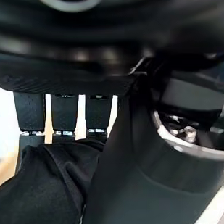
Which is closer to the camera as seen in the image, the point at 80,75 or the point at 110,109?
the point at 80,75

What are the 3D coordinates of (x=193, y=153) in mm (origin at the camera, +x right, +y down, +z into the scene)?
(20, 11, 57)

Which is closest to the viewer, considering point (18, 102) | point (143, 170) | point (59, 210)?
point (143, 170)

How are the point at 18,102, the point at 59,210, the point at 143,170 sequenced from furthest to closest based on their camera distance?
1. the point at 18,102
2. the point at 59,210
3. the point at 143,170

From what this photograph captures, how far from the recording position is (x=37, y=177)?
0.091 meters

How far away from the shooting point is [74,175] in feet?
0.318

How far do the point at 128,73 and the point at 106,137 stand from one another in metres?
0.084

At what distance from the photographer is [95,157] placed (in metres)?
0.113

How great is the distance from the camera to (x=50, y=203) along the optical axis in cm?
8.4

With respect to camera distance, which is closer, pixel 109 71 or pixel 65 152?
pixel 109 71

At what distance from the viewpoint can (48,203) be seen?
83 mm

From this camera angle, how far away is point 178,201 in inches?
2.50

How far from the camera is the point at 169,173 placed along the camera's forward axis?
59 millimetres

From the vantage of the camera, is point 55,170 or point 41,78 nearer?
point 41,78

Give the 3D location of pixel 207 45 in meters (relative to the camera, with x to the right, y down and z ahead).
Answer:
(0.023, -0.016, 0.059)

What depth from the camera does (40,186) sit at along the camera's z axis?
8.8cm

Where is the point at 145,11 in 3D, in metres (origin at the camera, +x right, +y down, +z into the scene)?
(0.007, -0.021, 0.050)

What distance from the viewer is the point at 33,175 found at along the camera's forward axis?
0.301 ft

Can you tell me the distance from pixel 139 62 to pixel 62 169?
0.197 feet

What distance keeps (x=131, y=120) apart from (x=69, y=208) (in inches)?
1.88

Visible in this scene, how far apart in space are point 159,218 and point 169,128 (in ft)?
0.096
